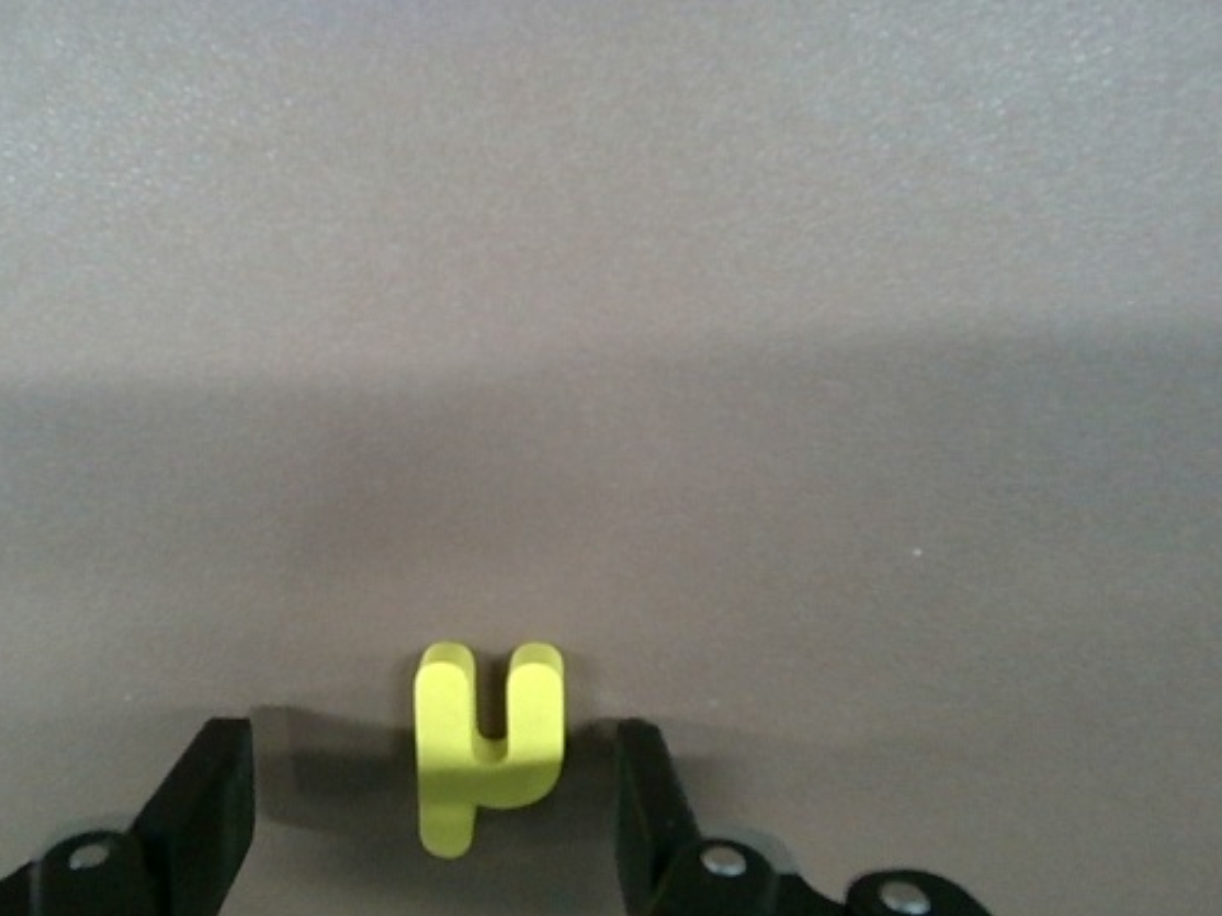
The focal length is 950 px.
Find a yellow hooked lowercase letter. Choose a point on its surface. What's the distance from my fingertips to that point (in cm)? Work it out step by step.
Where the fingertips would meet: at (431, 793), depth ≈ 16.4 cm
Yellow hooked lowercase letter: at (484, 749), depth ≈ 14.9 cm
Ahead = object depth - fingertip depth = 14.9 - 16.4 = -1.5 cm
Right of the fingertips ≈ 0.9 cm
Down from the fingertips ≈ -1.3 cm
Straight-line distance = sqrt(ahead^2 + right^2 + down^2) = sqrt((-1.5)^2 + 0.9^2 + (-1.3)^2) = 2.2 cm
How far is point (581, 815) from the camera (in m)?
0.155
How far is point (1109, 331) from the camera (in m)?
0.135
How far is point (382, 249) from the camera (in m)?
0.141
